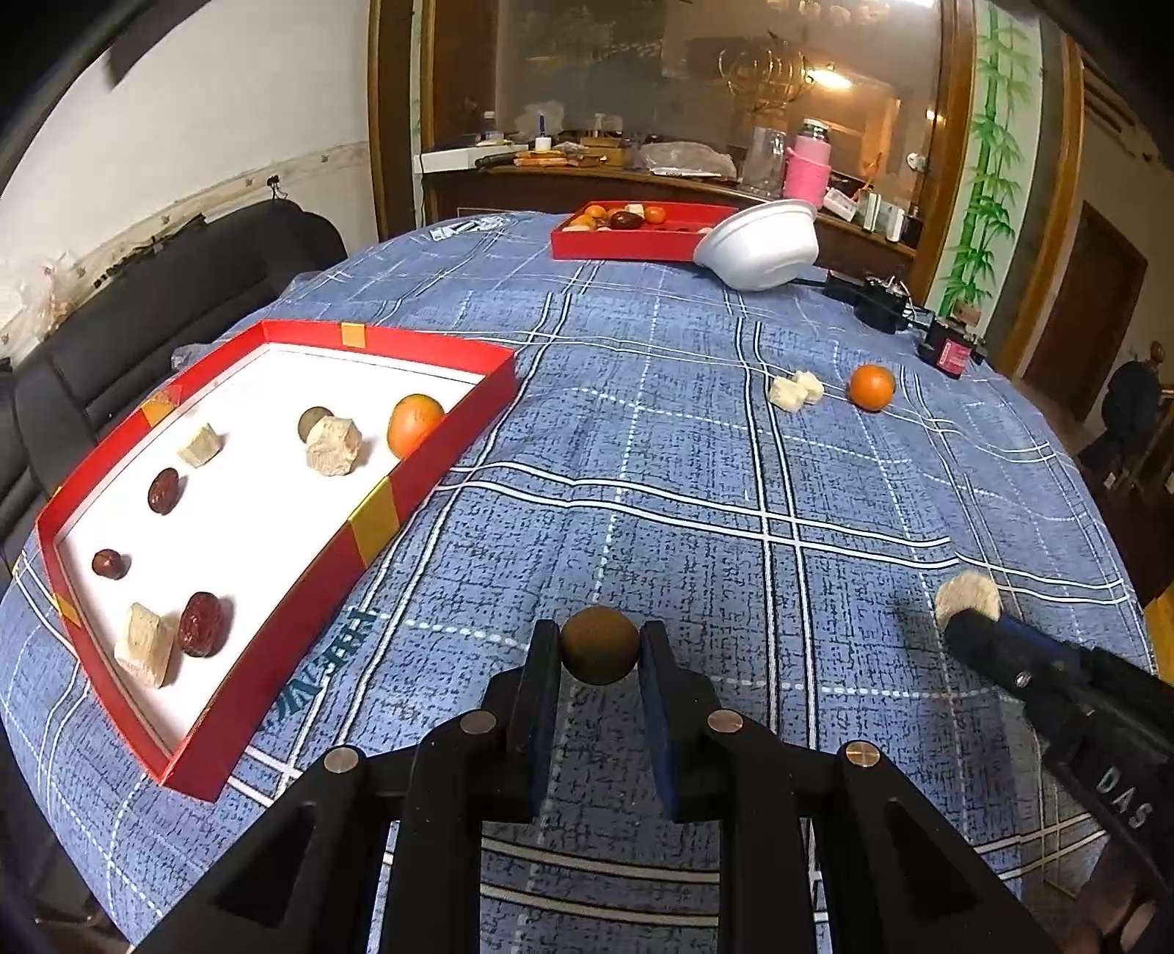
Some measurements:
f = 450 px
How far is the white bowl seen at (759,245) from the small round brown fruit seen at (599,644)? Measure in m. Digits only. 0.405
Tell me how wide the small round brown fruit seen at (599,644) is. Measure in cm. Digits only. 2.0
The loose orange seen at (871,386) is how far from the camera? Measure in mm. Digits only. 262
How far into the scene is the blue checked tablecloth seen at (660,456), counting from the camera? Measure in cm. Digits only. 22.2
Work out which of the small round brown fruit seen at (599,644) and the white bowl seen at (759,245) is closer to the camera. small round brown fruit
